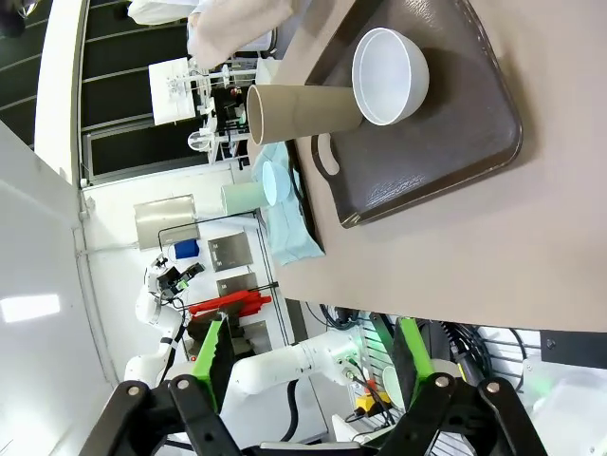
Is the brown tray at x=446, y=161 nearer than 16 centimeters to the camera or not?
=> nope
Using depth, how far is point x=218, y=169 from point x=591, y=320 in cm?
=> Around 468.9 centimeters, point to point.
